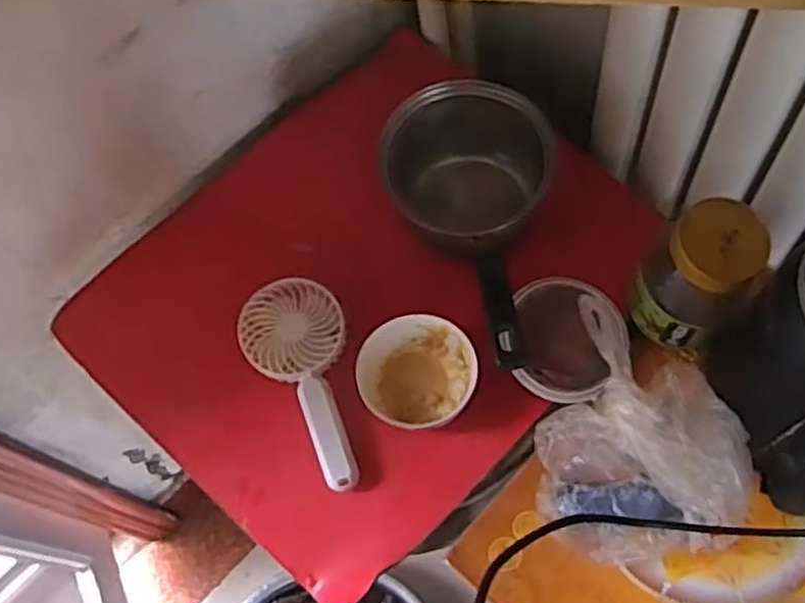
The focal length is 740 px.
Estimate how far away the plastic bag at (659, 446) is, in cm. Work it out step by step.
Opposite edges: (601, 294), (601, 562)
True span: about 23.7 cm
Span in the image = 562 - 294 = 268 px
Distance from the camera = focal length * true span / span in the image = 740 * 23.7 / 268 = 65.4 cm
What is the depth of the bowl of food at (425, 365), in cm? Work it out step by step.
Opposite edges: (355, 371), (479, 371)
True span: about 11.8 cm
Span in the image = 479 - 355 = 124 px
Distance from the camera = focal length * true span / span in the image = 740 * 11.8 / 124 = 70.4 cm
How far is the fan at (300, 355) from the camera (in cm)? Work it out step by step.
Opposite edges: (311, 279), (330, 489)
True span: about 20.2 cm
Span in the image = sqrt((330 - 311)^2 + (489 - 279)^2) = 211 px
Distance from the camera = focal length * true span / span in the image = 740 * 20.2 / 211 = 70.8 cm
